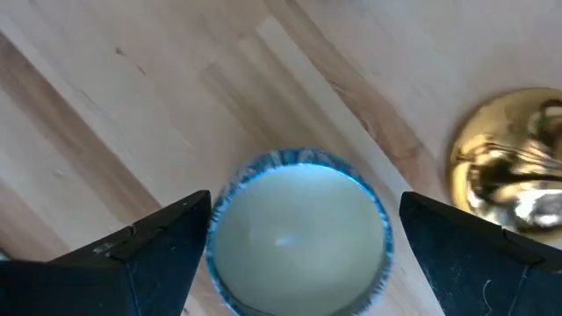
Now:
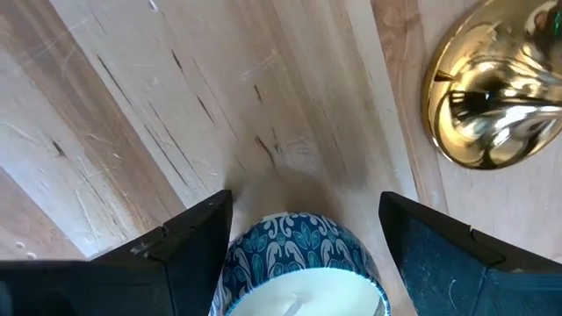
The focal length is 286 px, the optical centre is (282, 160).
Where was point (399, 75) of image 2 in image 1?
[422, 187]
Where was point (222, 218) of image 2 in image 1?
on the gripper
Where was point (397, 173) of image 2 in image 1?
hidden
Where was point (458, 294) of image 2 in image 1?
on the gripper
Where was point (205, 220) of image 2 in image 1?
on the gripper
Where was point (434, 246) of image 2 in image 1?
on the gripper
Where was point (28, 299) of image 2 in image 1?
on the gripper
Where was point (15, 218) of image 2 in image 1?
out of view
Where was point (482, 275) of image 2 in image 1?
on the gripper
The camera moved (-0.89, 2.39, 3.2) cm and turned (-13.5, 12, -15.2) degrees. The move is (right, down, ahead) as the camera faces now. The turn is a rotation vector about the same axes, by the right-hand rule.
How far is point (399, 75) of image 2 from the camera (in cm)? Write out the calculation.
Same point in image 1: (422, 187)
Lens distortion: small
With the camera's turn undone = (422, 187) rotated by (13.5, -12, 15.2) degrees = (351, 146)
Parallax in y = 146 - 75 = 71 px
Pixels from centre = 146 - 160 = -14 px
Depth = (focal length * move down - pixels from centre * move ahead) / parallax = (286 * 2.39 - (-14) * 3.2) / 71 = (683.54 - (-44.8)) / 71 = 728.34 / 71 = 10.3 cm
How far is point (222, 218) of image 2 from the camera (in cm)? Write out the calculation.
Same point in image 1: it moves with the camera, so can't triangulate
Depth ~ 9.1 cm
